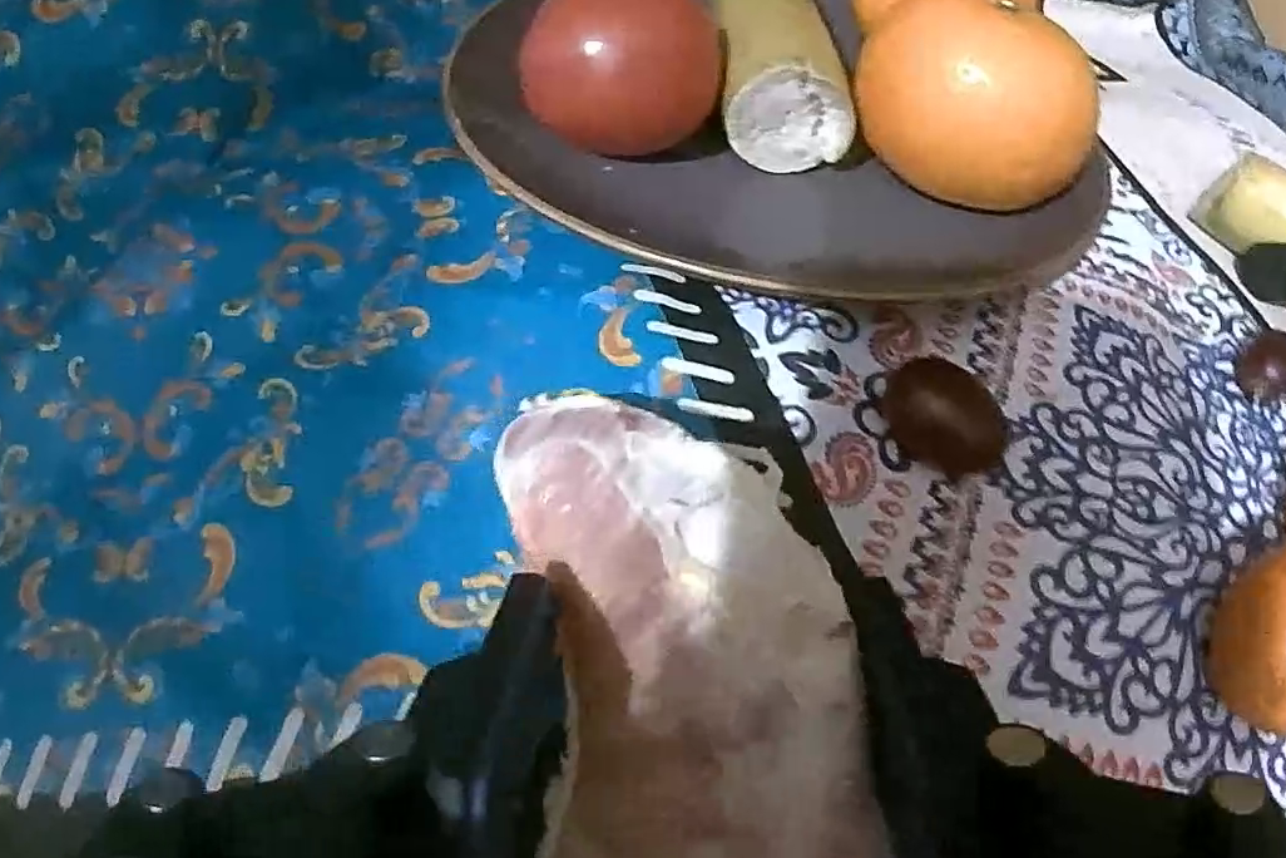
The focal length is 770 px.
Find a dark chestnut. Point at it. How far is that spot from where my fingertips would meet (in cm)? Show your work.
Where the fingertips would meet: pixel (702, 603), depth ≈ 13.1 cm
Dark chestnut: pixel (943, 417), depth ≈ 14.5 cm
Ahead = object depth − fingertip depth = 14.5 − 13.1 = 1.4 cm
Right of the fingertips ≈ 4.7 cm
Down from the fingertips ≈ -3.2 cm
Straight-line distance = √(ahead² + right² + down²) = √(1.4² + 4.7² + (-3.2)²) = 5.9 cm
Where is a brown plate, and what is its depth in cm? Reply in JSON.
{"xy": [845, 230], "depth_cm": 18.4}
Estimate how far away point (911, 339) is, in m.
0.175
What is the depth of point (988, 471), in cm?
14.8
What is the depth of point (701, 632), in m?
0.103
